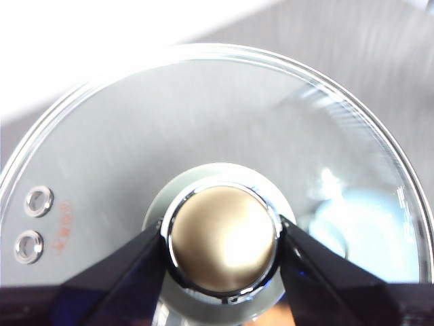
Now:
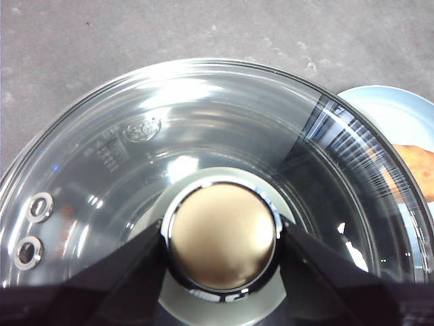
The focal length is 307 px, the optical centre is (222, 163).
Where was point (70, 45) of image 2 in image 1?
[147, 183]
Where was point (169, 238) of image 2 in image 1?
moved
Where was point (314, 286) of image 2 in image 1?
on the gripper
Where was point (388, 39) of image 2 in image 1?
[368, 159]
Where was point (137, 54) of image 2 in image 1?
hidden
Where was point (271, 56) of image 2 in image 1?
[281, 179]
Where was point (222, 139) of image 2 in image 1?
hidden
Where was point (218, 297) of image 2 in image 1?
moved
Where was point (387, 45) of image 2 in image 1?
[368, 164]
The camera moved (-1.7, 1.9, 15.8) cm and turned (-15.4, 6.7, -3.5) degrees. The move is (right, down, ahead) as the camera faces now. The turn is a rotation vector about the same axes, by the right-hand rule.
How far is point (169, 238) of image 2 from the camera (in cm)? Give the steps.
Match in image 1: it moved, so can't triangulate
Depth ~ 10.9 cm
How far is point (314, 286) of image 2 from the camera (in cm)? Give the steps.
Match in image 1: it moves with the camera, so can't triangulate
Depth ~ 8.7 cm
